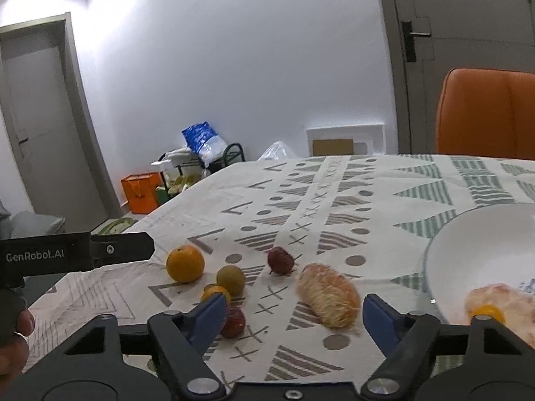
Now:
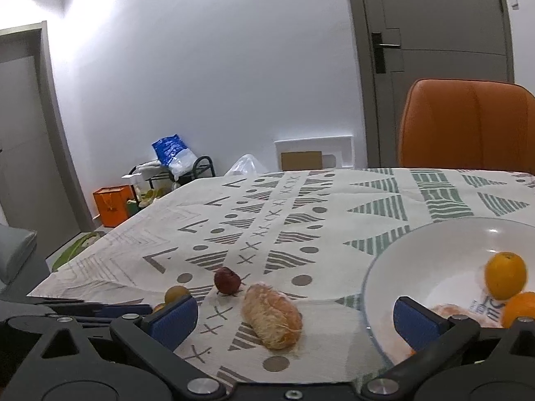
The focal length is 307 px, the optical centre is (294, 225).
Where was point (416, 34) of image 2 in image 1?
[446, 23]
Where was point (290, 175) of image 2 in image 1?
[331, 159]
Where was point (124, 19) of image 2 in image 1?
[150, 8]
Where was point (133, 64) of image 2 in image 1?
[161, 53]
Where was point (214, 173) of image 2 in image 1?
[245, 160]
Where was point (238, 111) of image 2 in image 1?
[268, 99]
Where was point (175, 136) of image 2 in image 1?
[205, 124]
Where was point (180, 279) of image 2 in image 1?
[228, 260]
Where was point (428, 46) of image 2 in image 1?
[458, 36]
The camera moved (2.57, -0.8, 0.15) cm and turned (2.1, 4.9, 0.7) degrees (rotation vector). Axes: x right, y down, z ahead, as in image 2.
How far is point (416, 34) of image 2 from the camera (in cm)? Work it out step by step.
In image 1: (446, 23)
Lens distortion: too large to triangulate
Depth ≈ 127.2 cm
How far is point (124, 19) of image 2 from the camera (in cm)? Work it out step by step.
In image 1: (150, 8)
Lens distortion: too large to triangulate
Depth ≈ 156.3 cm
